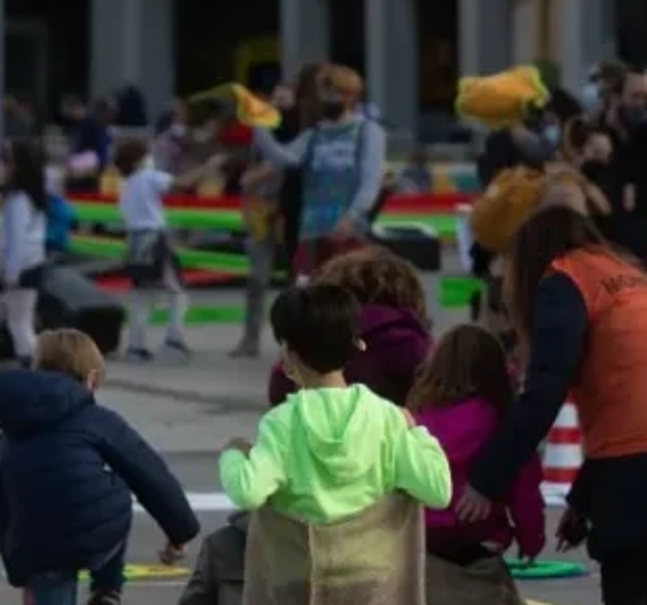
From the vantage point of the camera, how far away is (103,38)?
65.1 metres

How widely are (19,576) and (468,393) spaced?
150cm

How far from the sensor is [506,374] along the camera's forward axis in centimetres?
1183

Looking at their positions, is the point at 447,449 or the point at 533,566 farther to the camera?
the point at 533,566

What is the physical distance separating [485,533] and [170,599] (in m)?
4.30

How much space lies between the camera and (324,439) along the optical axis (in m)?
9.46

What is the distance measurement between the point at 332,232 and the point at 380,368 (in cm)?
1151

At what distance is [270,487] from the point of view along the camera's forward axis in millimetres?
9427

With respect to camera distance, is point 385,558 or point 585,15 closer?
point 385,558

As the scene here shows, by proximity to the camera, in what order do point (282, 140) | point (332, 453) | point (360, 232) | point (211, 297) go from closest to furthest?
point (332, 453) < point (360, 232) < point (282, 140) < point (211, 297)

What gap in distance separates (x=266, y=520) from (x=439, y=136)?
153ft

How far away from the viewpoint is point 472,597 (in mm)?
11656

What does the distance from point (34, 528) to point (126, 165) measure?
56.3 feet

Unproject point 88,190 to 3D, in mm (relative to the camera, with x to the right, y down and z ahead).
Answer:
(-2576, -1225, 42404)

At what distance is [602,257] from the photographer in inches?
453

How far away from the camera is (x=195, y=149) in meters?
45.7

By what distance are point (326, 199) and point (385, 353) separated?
11.8m

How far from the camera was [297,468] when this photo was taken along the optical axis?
9474 millimetres

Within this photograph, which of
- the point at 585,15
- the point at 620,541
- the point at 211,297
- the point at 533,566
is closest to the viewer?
the point at 620,541

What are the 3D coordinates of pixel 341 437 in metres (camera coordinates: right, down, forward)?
(0.04, 0.33, 9.47)

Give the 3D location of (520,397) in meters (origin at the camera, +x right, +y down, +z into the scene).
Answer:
(0.57, 0.28, 11.22)

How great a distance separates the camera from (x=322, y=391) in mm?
9569

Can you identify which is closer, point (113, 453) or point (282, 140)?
point (113, 453)
